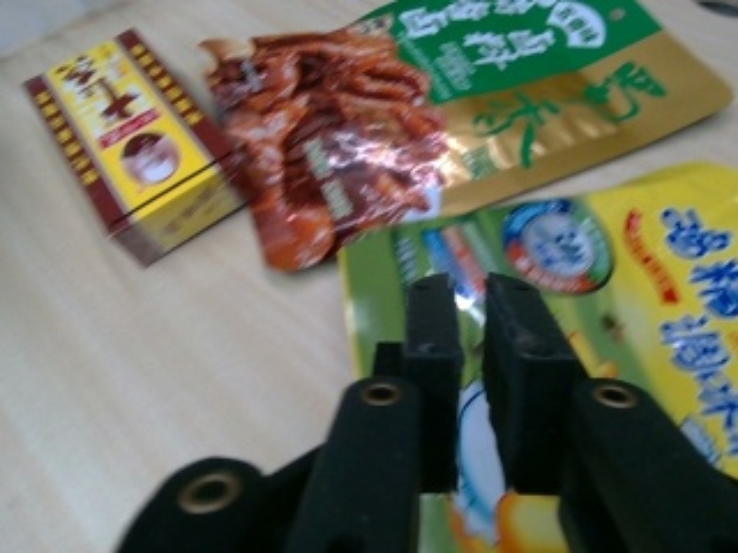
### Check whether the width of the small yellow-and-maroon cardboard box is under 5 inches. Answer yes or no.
Yes

